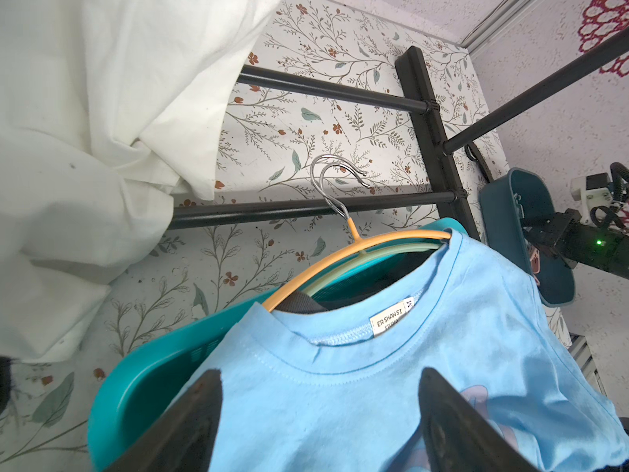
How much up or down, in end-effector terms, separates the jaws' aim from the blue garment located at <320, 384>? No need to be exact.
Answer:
Down: 66 mm
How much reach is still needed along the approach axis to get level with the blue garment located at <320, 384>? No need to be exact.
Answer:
46 mm
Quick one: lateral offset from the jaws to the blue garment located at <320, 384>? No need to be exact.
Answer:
Left: 4 mm
